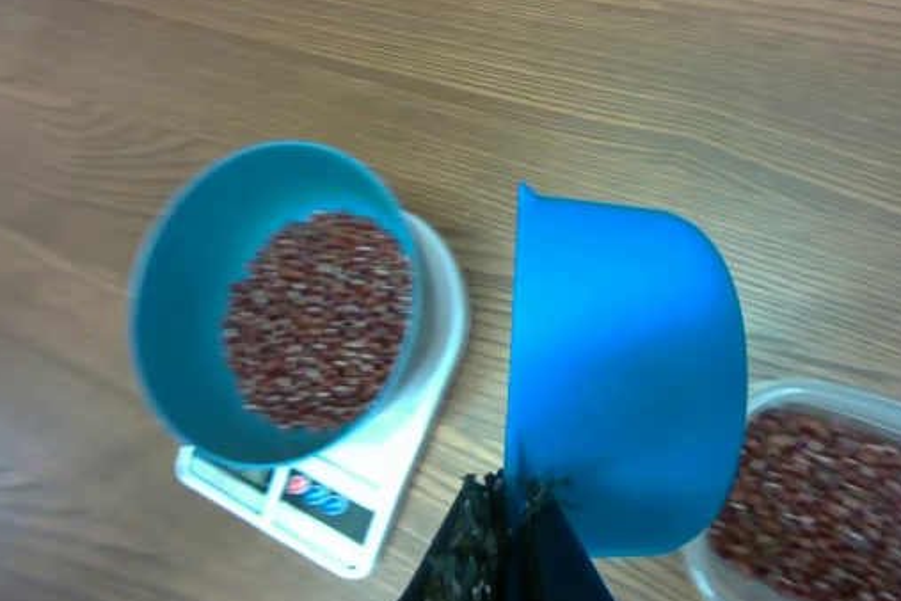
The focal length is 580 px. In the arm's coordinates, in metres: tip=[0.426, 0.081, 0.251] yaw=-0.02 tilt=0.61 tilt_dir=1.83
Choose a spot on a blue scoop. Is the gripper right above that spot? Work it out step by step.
Blue scoop: at (626, 415)
Spot straight below the gripper: (604, 429)
Offset right in the image ≈ 0.017 m
Offset up in the image ≈ 0.016 m
Image right, in the arm's axes = (cos(yaw), sin(yaw)) = (cos(-0.02), sin(-0.02)) = (1.000, -0.020)
Image up, in the arm's axes = (-sin(yaw), cos(yaw)) = (0.020, 1.000)
Move = offset right · image right + offset up · image up = 0.017 · (1.000, -0.020) + 0.016 · (0.020, 1.000) = (0.017, 0.016) m
New position = tip + move = (0.426, 0.081) + (0.017, 0.016) = (0.443, 0.097) m
Distance to move = √(0.017² + 0.016²) = 0.023 m
Lined up (within 0.02 m)? 0.023 ≥ 0.02, so no
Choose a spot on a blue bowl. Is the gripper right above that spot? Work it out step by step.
Blue bowl: at (283, 180)
Spot straight below the gripper: (604, 429)
Offset right in the image ≈ -0.178 m
Offset up in the image ≈ 0.139 m
Image right, in the arm's axes = (cos(yaw), sin(yaw)) = (cos(-0.02), sin(-0.02)) = (1.000, -0.020)
Image up, in the arm's axes = (-sin(yaw), cos(yaw)) = (0.020, 1.000)
Move = offset right · image right + offset up · image up = -0.178 · (1.000, -0.020) + 0.139 · (0.020, 1.000) = (-0.175, 0.143) m
New position = tip + move = (0.426, 0.081) + (-0.175, 0.143) = (0.251, 0.224) m
Distance to move = √((-0.175)² + 0.143²) = 0.226 m
Lined up (within 0.02 m)? 0.226 ≥ 0.02, so no
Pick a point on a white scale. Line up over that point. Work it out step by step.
White scale: at (318, 502)
Spot straight below the gripper: (604, 429)
Offset right in the image ≈ -0.176 m
Offset up in the image ≈ -0.049 m
Image right, in the arm's axes = (cos(yaw), sin(yaw)) = (cos(-0.02), sin(-0.02)) = (1.000, -0.020)
Image up, in the arm's axes = (-sin(yaw), cos(yaw)) = (0.020, 1.000)
Move = offset right · image right + offset up · image up = -0.176 · (1.000, -0.020) + (-0.049) · (0.020, 1.000) = (-0.177, -0.045) m
New position = tip + move = (0.426, 0.081) + (-0.177, -0.045) = (0.249, 0.036) m
Distance to move = √((-0.177)² + (-0.045)²) = 0.183 m
Lined up to begin with (within 0.02 m)? 0.183 ≥ 0.02, so no
